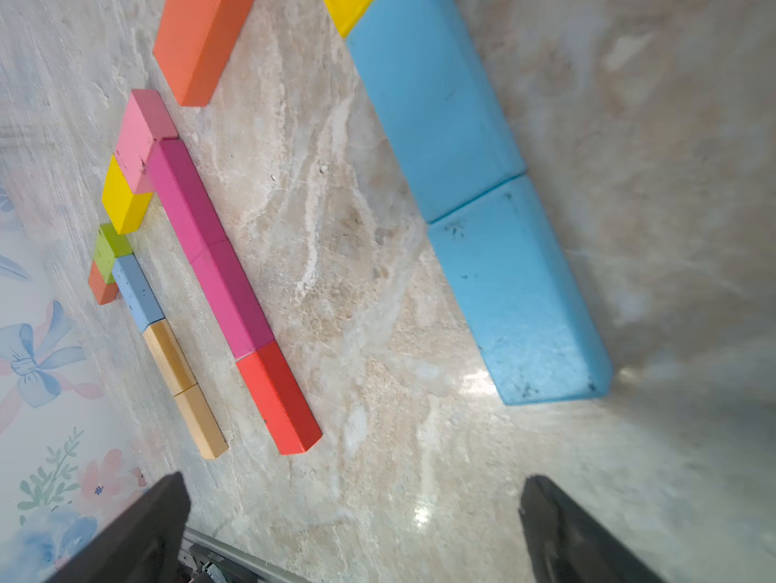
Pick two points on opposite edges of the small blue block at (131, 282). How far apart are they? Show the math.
True size ≈ 6.0 cm
Opposite edges: (119, 257), (152, 323)
Size in pixels = sqrt((152 - 119)^2 + (323 - 257)^2) = 74 px
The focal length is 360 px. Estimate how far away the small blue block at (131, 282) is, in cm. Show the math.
Depth = focal length * true size / size in pixels = 360 * 6.0 / 74 = 29.2 cm
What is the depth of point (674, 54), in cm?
7.8
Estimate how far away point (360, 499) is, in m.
0.208
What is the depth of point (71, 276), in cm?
49.7
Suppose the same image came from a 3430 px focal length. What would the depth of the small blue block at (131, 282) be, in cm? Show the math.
Depth = focal length * true size / size in pixels = 3430 * 6.0 / 74 = 278.1 cm
